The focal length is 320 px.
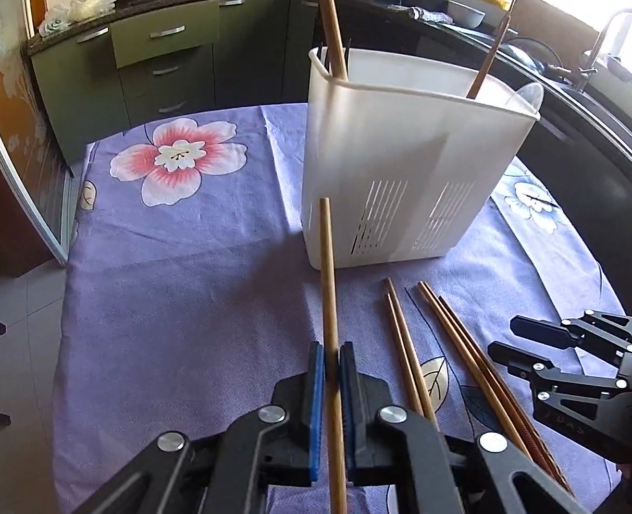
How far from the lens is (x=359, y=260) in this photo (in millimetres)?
254

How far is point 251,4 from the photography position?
1.170 meters

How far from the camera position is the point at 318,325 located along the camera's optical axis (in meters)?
0.230

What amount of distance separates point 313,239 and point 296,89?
1612 millimetres

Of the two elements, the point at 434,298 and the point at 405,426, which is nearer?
the point at 405,426

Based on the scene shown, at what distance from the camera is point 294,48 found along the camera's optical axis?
1407mm

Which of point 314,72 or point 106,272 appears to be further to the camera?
point 106,272

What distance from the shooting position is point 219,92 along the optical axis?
150.5 cm

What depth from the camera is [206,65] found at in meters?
1.331

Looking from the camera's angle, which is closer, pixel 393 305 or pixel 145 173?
pixel 393 305

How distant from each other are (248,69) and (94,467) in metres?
1.767

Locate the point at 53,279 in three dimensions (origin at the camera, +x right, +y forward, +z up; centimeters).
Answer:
(-108.1, 98.6, -7.2)

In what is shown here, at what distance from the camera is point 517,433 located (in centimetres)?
18.0

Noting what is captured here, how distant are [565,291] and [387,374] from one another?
0.238 m

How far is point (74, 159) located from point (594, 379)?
1961 millimetres

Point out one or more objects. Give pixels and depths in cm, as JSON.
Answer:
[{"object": "white slotted utensil holder", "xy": [411, 167], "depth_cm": 17.9}, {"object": "long wooden chopstick", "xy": [327, 271], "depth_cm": 15.1}]

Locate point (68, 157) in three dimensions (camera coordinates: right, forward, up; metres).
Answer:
(-1.304, 1.255, 0.540)

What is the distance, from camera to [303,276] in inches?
10.04
